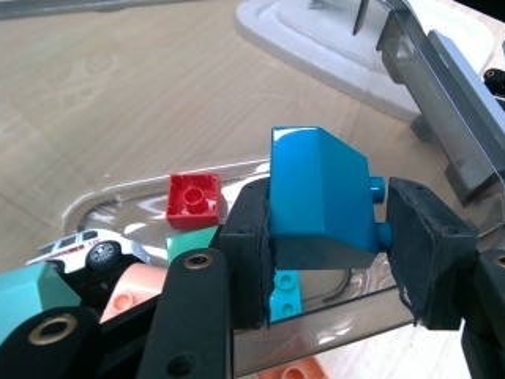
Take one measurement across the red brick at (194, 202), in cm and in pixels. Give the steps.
Actual size: about 3.4 cm
Opposite edges: (168, 202), (221, 202)
Size in the image = 221 - 168 = 53 px
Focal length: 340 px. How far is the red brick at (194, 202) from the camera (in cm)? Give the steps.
Distance = focal length * actual size / size in the image = 340 * 3.4 / 53 = 21.8 cm
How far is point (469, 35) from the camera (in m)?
0.357
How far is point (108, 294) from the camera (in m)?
0.180
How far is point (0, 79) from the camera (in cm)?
17.0
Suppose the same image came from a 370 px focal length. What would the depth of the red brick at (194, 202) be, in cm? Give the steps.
Distance = focal length * actual size / size in the image = 370 * 3.4 / 53 = 23.7 cm
